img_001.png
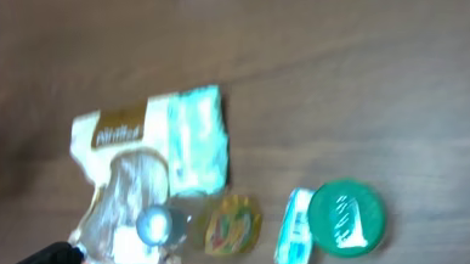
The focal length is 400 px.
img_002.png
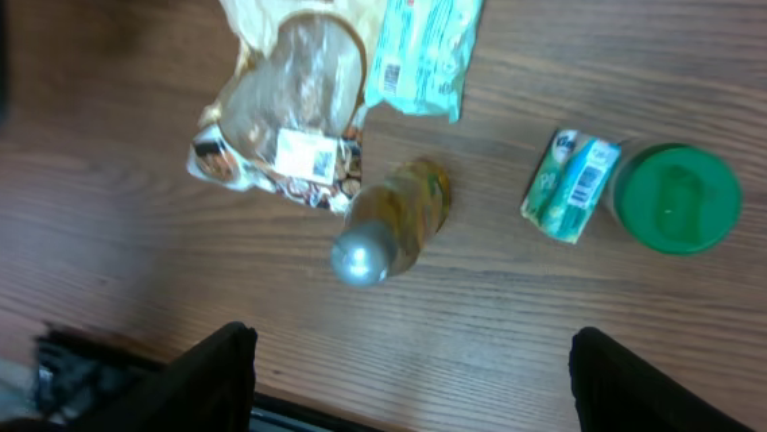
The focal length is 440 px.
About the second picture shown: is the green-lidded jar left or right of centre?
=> Right
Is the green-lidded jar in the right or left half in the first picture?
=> Right
